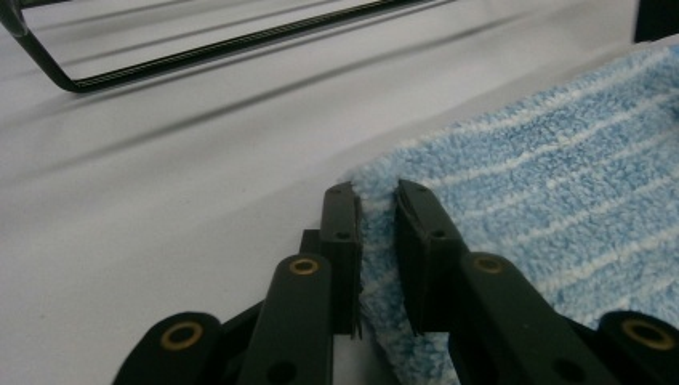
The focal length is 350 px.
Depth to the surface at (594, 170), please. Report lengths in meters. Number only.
0.102
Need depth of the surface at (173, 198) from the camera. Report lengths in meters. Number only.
0.105
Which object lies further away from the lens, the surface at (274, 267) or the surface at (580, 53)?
surface at (580, 53)
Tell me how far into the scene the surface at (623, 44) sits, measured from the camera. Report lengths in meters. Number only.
0.183
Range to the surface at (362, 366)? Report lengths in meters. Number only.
0.087
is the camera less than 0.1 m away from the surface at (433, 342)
Yep.
